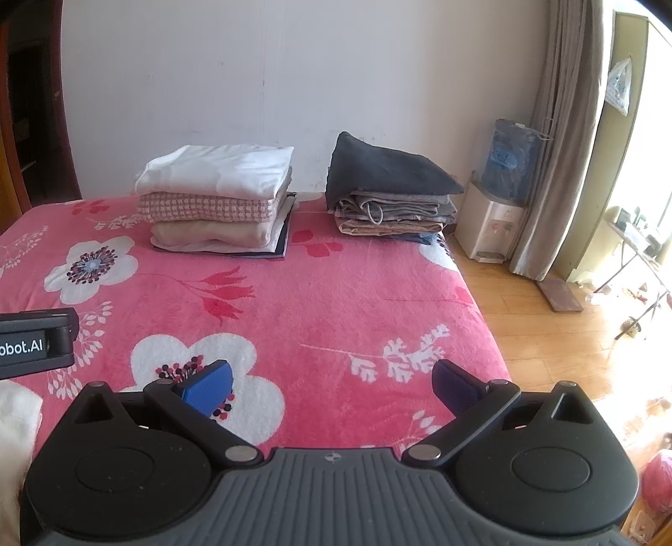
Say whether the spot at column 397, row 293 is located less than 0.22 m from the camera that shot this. nope
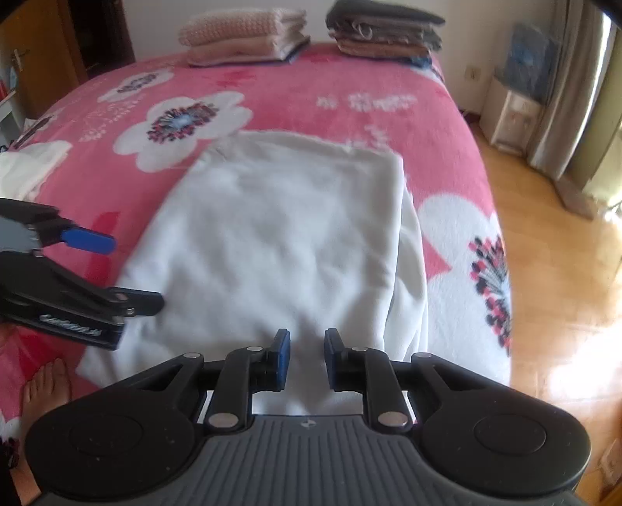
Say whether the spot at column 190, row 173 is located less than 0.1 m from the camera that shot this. nope
